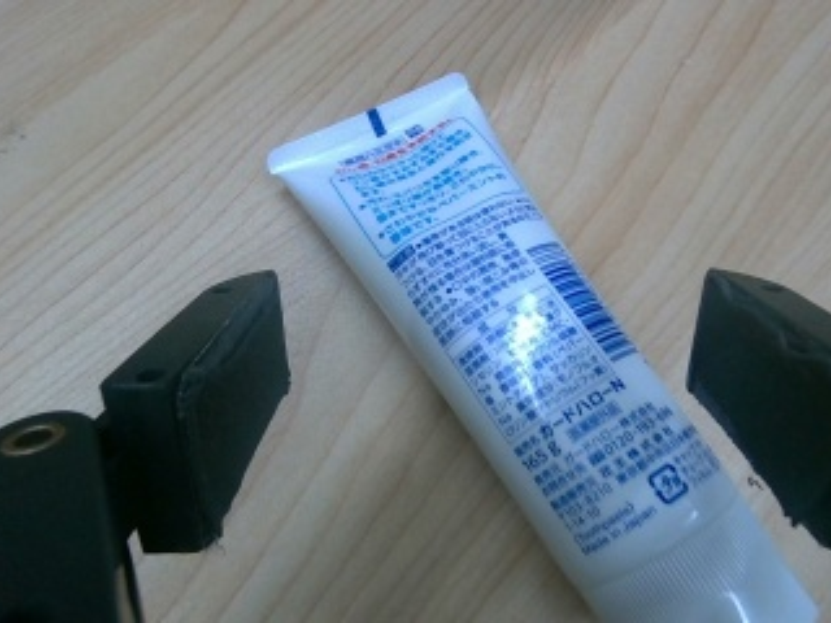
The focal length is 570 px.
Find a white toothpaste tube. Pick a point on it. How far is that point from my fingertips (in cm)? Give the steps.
Where the fingertips would meet: pixel (499, 321), depth ≈ 11.2 cm
White toothpaste tube: pixel (401, 177), depth ≈ 13.2 cm
Forward = object depth − fingertip depth = 13.2 − 11.2 = 2.0 cm
Right of the fingertips ≈ -2.1 cm
Down from the fingertips ≈ -3.3 cm
Straight-line distance = √(forward² + right² + down²) = √(2.0² + (-2.1)² + (-3.3)²) = 4.4 cm
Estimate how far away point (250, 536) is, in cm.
13.1
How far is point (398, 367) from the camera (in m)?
0.144
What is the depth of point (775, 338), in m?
0.081
